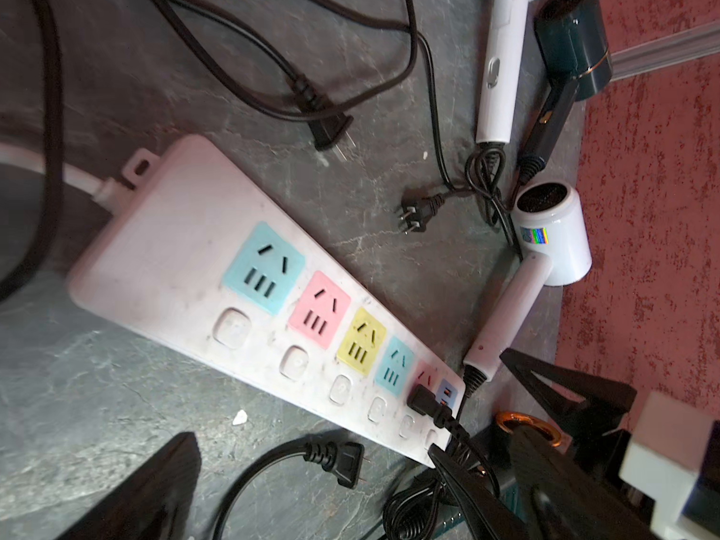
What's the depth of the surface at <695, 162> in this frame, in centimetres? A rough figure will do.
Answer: 53 cm
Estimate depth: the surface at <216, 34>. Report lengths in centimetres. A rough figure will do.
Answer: 16 cm
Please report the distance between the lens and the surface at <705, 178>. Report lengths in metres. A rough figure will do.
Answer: 0.52 m
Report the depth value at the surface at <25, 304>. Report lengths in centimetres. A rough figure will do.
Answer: 12 cm
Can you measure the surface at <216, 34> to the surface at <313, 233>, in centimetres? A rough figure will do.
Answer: 11 cm
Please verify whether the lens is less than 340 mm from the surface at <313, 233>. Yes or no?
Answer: yes
